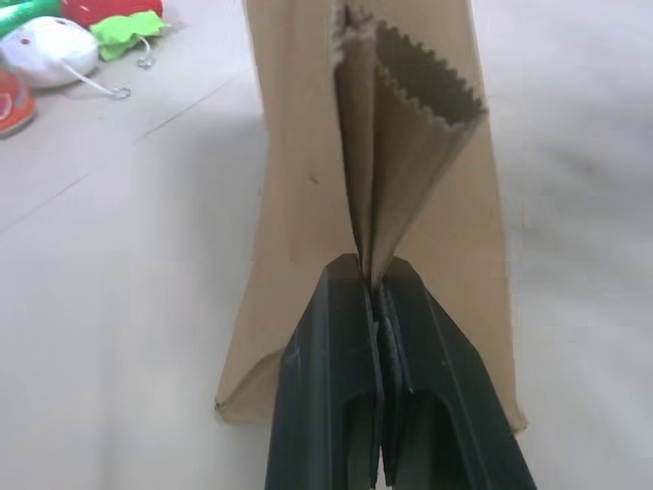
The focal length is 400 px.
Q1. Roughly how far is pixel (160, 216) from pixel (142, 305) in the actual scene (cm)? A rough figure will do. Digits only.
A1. 6

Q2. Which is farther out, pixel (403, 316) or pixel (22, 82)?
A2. pixel (22, 82)

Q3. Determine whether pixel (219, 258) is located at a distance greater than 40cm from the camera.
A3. No

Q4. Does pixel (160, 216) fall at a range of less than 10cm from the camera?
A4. No

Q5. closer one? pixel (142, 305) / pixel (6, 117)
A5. pixel (142, 305)

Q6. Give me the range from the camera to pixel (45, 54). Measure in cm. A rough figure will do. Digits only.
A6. 31

